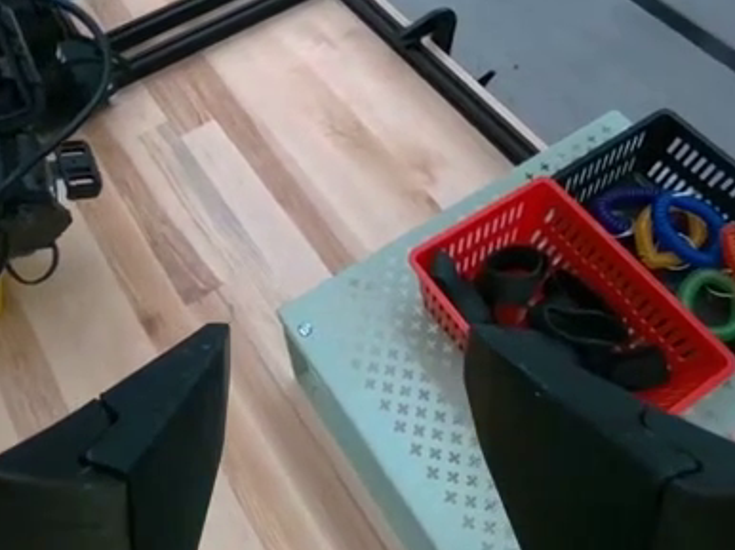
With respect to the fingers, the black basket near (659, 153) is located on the right.
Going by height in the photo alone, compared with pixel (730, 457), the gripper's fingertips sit higher.
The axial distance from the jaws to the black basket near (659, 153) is 33.2 cm.
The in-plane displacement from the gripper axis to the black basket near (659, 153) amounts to 24.9 cm to the right and 3.7 cm down.
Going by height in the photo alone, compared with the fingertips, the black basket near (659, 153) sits higher.
